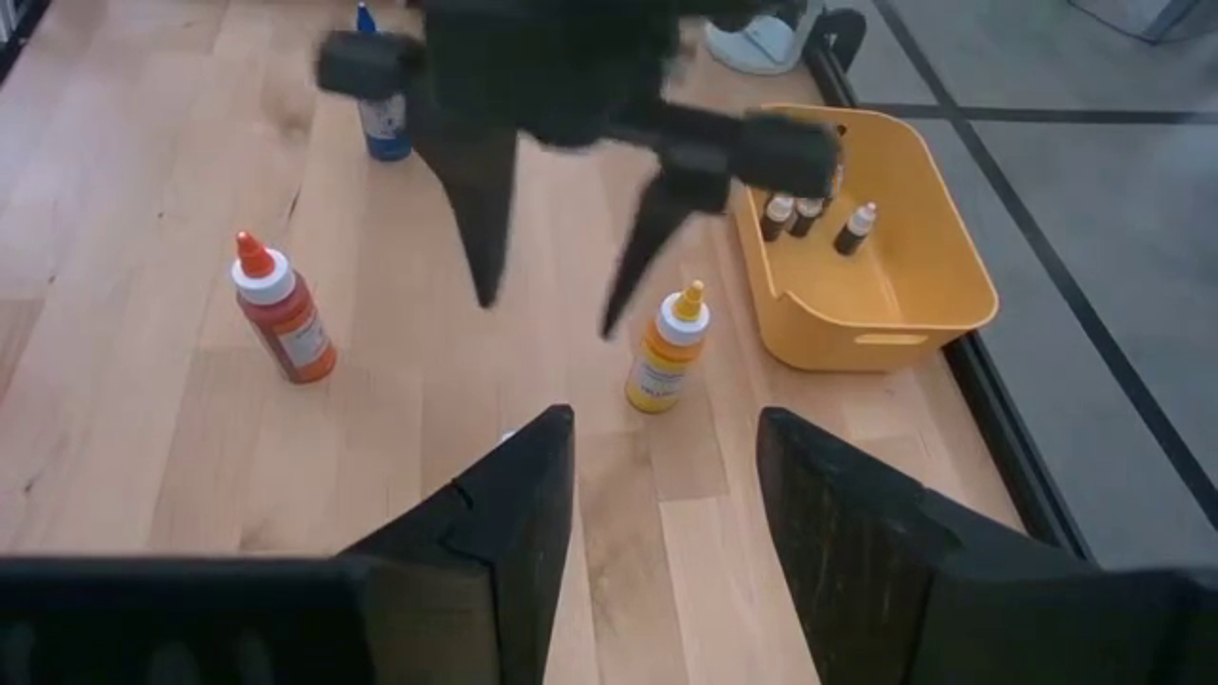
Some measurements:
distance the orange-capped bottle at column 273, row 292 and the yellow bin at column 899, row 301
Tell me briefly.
Approximately 431 mm.
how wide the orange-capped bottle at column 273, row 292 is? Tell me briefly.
I'd put it at 35 mm.
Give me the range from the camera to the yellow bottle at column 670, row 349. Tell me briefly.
Somewhere near 344 mm.
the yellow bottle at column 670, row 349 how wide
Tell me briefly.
Close to 31 mm.
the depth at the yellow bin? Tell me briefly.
Roughly 478 mm.
